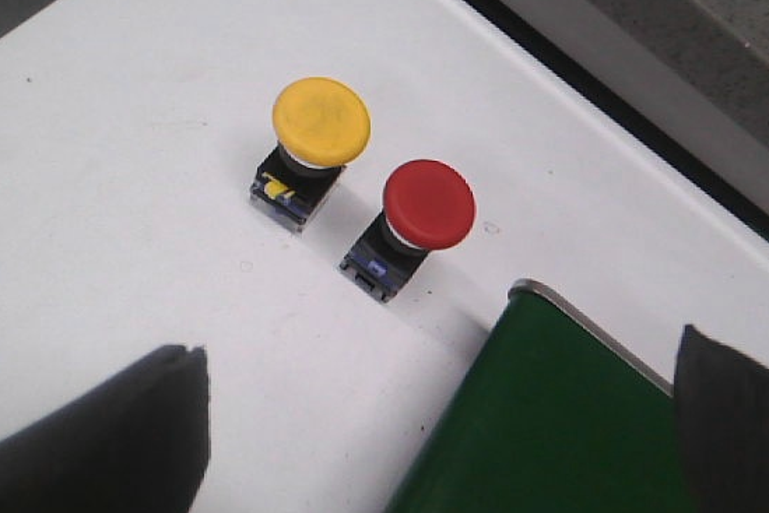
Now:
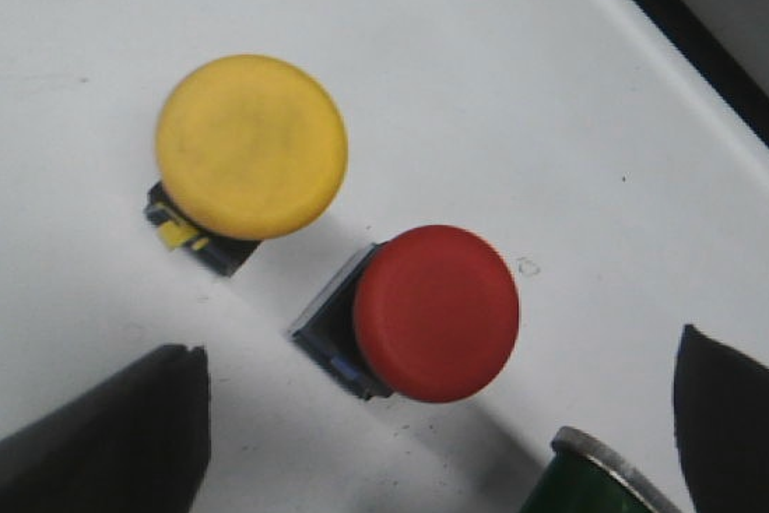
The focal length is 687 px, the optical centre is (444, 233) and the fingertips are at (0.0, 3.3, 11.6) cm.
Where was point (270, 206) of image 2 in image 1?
[334, 147]
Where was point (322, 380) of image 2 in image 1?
[362, 295]
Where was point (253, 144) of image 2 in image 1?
[322, 117]
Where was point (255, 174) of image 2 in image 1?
[325, 131]
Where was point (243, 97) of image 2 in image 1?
[315, 95]
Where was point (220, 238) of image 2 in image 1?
[304, 178]
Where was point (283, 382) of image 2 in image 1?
[338, 296]
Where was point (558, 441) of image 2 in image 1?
[514, 288]
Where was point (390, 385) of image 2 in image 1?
[405, 240]
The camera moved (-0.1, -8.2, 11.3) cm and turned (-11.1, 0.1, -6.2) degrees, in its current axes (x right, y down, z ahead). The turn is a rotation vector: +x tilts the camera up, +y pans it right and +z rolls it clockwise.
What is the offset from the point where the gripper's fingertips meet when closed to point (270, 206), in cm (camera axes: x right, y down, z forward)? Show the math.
In image 1: (334, 147)
Lens distortion: small
Without the rotation = (334, 147) rotated by (11.1, -0.1, 6.2) degrees = (345, -5)
Shift in y = -5 - 206 = -211 px
Pixels from centre = -5 - 233 = -238 px
Depth = (focal length * move down - pixels from centre * move ahead) / shift = (687 * (-8.2) - (-238) * 11.3) / (-211) = (-5633.4 - (-2689.4)) / (-211) = -2944 / (-211) = 14.0 cm
Right of the camera = (x - centre x) * depth / focal length = (270 - 444) * 14.0 / 687 = -3.5 cm
Down from the camera = (y - centre y) * depth / focal length = (206 - 233) * 14.0 / 687 = -0.6 cm
From the fingertips = (right, down, depth) - fingertips = (-3.5, -0.6, 14.0) - (0.0, 3.3, 11.6) = (-3.5, -3.9, 2.4) cm
Would closing now pinch that exact spot? no
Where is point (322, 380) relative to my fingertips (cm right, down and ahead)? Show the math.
In image 1: (362, 295)
Lens distortion: small
Without the rotation = (362, 295) rotated by (11.1, -0.1, 6.2) degrees = (362, 152)
Shift in y = 152 - 380 = -228 px
Pixels from centre = 152 - 233 = -81 px
Depth = (focal length * move down - pixels from centre * move ahead) / shift = (687 * (-8.2) - (-81) * 11.3) / (-228) = (-5633.4 - (-915.3)) / (-228) = -4718.1 / (-228) = 20.7 cm
Right of the camera = (x - centre x) * depth / focal length = (322 - 444) * 20.7 / 687 = -3.7 cm
Down from the camera = (y - centre y) * depth / focal length = (380 - 233) * 20.7 / 687 = 4.4 cm
From the fingertips = (right, down, depth) - fingertips = (-3.7, 4.4, 20.7) - (0.0, 3.3, 11.6) = (-3.7, 1.1, 9.1) cm
Would closing now pinch that exact spot? no
